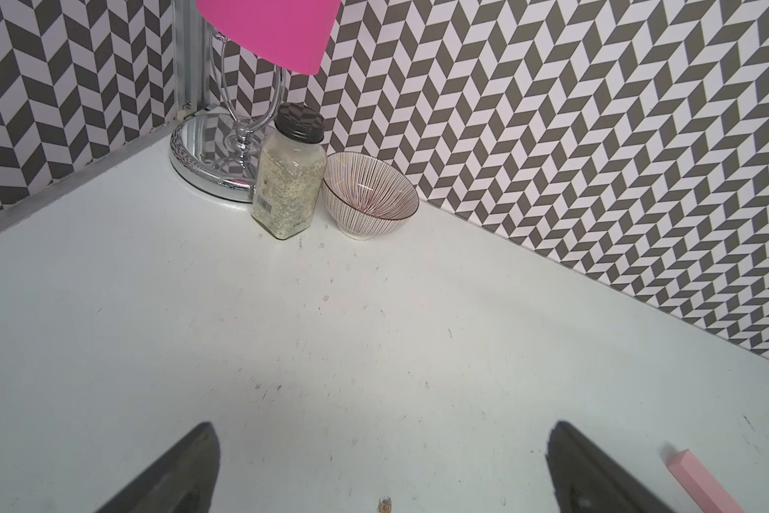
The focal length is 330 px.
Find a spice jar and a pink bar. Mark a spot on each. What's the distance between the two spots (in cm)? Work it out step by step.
Spice jar: pixel (292, 163), depth ~ 28.9 cm
Pink bar: pixel (684, 466), depth ~ 32.5 cm
Offset in the image plane ~ 46.1 cm
Depth offset = 32.5 - 28.9 = 3.6 cm
Straight-line distance = sqrt(offset in the image plane**2 + depth offset**2) = sqrt(46.1**2 + 3.6**2) = 46.2 cm
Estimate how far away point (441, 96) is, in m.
0.45
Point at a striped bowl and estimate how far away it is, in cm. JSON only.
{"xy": [371, 198], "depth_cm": 41.5}
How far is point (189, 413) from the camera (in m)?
0.21
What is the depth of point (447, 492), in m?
0.24
